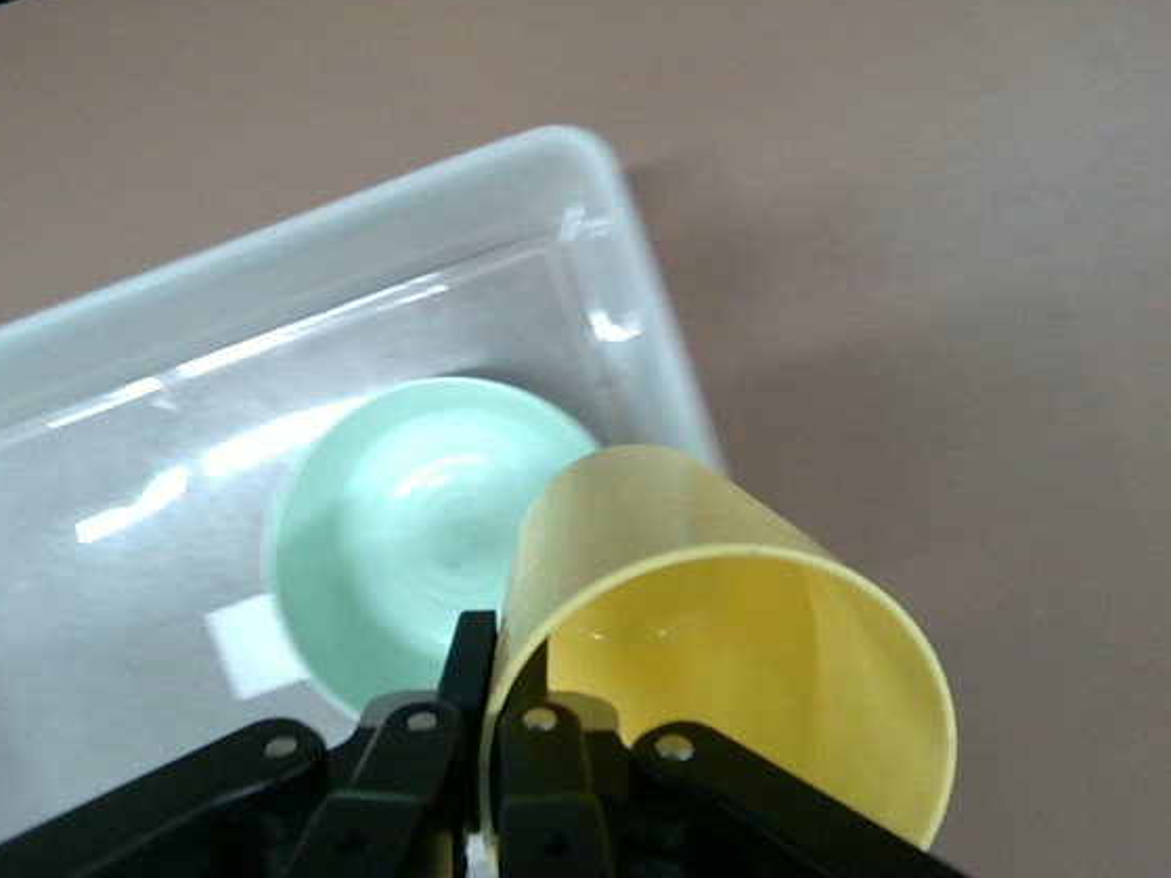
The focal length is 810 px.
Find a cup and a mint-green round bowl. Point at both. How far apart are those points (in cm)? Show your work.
Cup: pixel (681, 604), depth ≈ 21.0 cm
Mint-green round bowl: pixel (399, 512), depth ≈ 30.5 cm
Difference across the image ≈ 9.1 cm
Depth difference = 30.5 − 21.0 = 9.5 cm
Straight-line distance = √(difference across the image² + depth difference²) = √(9.1² + 9.5²) = 13.2 cm
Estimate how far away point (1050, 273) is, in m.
0.31
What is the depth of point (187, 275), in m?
0.21
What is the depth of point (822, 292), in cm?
30.6
